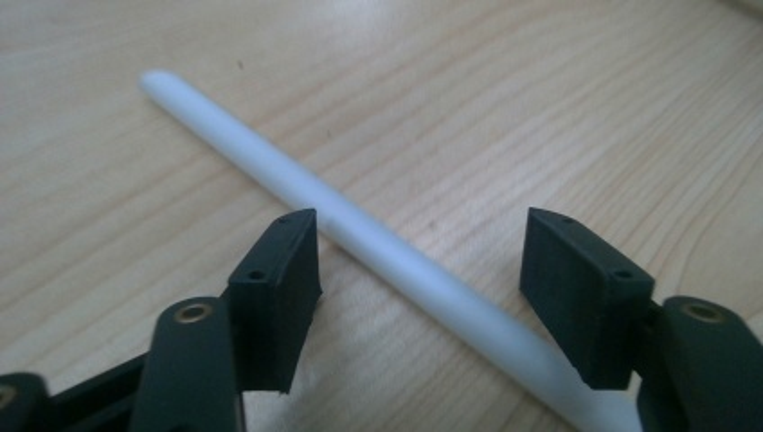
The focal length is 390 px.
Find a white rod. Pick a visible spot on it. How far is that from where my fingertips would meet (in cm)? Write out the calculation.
Where the fingertips would meet: pixel (417, 238), depth ≈ 11.2 cm
White rod: pixel (596, 409), depth ≈ 8.1 cm
Ahead = object depth - fingertip depth = 8.1 - 11.2 = -3.1 cm
Right of the fingertips ≈ 3.4 cm
Down from the fingertips ≈ 3.4 cm
Distance = sqrt(ahead^2 + right^2 + down^2) = sqrt((-3.1)^2 + 3.4^2 + 3.4^2) = 5.7 cm
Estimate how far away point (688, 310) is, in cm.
6.4
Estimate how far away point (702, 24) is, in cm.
15.6
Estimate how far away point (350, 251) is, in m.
0.116
